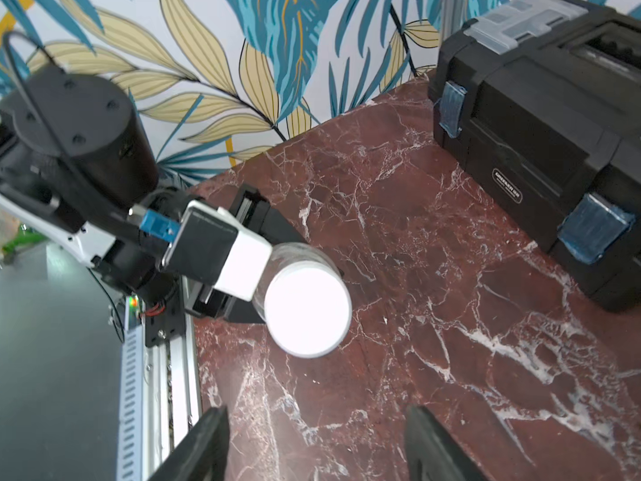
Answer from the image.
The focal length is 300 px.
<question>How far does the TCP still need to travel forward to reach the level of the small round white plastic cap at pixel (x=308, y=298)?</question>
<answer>Around 4.3 centimeters forward.</answer>
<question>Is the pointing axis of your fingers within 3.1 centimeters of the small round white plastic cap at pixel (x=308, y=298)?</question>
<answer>Yes</answer>
